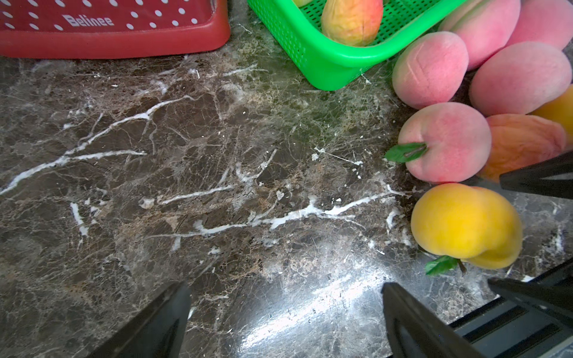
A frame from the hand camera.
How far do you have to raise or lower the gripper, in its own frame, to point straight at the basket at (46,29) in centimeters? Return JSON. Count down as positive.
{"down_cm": -12.4}
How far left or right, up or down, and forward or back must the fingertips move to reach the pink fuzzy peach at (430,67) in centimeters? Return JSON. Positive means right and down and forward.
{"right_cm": 15.9, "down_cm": -8.9, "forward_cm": 18.3}
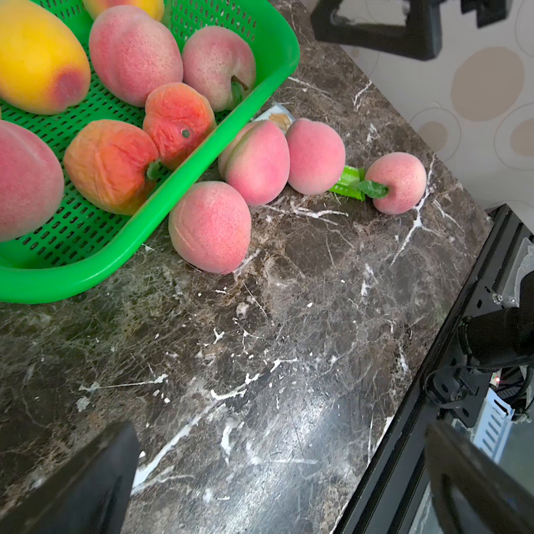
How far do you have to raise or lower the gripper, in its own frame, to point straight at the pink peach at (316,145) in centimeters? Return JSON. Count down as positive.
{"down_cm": -4.9}
